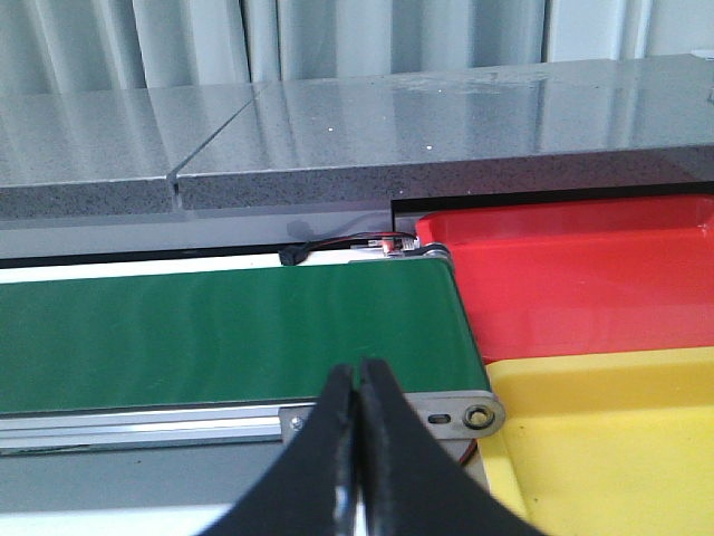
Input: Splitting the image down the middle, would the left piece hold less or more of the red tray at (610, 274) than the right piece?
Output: less
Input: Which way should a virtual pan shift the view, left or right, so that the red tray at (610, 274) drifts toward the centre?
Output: right
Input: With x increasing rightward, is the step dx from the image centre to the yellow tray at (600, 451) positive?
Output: yes
